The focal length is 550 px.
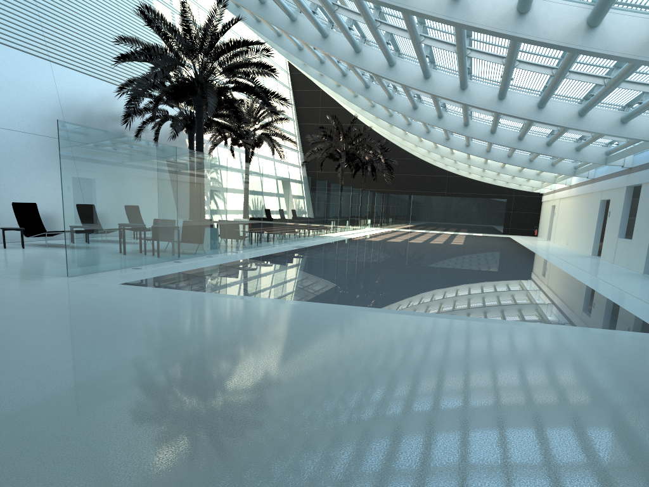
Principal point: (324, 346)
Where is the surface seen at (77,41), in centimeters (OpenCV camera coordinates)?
(-885, -1092, 1980)

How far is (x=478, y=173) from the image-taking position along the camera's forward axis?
36523 millimetres

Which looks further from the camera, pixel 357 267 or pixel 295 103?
pixel 295 103

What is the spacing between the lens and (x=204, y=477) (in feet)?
9.80

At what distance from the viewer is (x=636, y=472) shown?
10.8 feet

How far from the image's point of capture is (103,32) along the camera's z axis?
70.0 ft

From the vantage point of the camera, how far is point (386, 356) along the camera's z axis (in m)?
5.66

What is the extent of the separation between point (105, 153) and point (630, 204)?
17.0 m

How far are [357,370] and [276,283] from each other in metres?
6.04

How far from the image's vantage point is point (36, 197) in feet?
56.2

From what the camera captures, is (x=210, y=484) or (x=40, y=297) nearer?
(x=210, y=484)

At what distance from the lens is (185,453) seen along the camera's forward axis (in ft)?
10.7

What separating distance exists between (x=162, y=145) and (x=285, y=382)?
31.7ft

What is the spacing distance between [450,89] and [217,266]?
728cm

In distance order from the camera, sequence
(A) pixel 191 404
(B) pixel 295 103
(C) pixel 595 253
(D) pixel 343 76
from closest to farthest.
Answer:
(A) pixel 191 404 < (D) pixel 343 76 < (C) pixel 595 253 < (B) pixel 295 103

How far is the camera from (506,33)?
784 centimetres

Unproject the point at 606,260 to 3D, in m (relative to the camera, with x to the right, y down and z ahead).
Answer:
(10.44, -3.18, 20.44)

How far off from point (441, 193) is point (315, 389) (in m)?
42.1

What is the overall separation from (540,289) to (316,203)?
15000 millimetres

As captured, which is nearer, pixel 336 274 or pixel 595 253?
pixel 336 274

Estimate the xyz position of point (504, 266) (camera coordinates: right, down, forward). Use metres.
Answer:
(5.51, -2.46, 16.94)

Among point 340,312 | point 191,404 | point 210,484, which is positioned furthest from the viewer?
point 340,312

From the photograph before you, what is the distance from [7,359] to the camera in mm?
4897
